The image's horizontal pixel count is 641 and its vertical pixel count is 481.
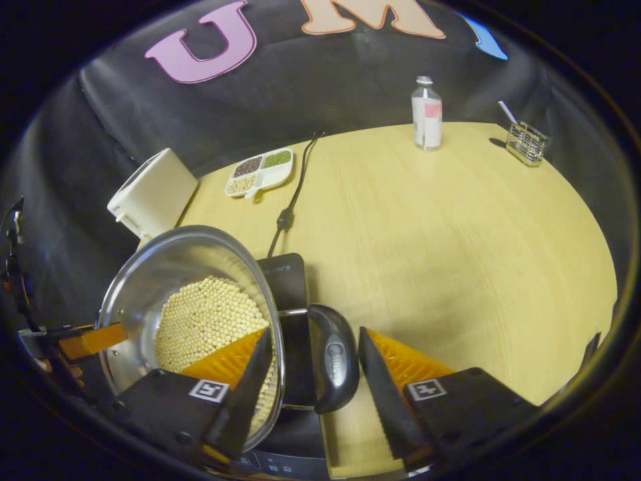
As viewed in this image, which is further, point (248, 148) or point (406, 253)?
point (248, 148)

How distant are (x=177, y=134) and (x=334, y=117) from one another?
43.9 centimetres

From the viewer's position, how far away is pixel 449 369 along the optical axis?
0.242 feet

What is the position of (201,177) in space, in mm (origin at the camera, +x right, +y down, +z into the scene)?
(-341, -208, 525)

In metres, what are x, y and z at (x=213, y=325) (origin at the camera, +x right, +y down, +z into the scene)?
(-0.113, 0.101, 0.189)

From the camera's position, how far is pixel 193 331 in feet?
0.62

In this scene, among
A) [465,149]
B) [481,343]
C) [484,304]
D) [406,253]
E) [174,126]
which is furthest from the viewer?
[174,126]

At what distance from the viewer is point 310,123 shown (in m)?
0.47

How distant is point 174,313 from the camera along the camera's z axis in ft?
0.68

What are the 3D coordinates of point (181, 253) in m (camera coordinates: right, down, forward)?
(-0.151, 0.015, 0.198)

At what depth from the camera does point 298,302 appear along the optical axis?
0.18 meters

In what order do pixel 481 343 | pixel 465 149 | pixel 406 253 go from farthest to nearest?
pixel 465 149
pixel 406 253
pixel 481 343

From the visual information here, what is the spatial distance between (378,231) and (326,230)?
0.244ft

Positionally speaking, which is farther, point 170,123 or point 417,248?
point 170,123

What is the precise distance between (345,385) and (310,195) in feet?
1.06

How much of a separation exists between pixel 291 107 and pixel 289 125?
58 millimetres

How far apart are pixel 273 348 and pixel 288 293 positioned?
0.07 metres

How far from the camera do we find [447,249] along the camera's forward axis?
0.783 feet

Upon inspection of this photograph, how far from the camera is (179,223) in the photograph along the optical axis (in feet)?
1.30

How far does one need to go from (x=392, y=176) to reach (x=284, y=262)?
0.26 m

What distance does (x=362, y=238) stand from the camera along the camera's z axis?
28.1 cm

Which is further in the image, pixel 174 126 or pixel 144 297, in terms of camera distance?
pixel 174 126

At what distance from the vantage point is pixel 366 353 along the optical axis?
111 mm
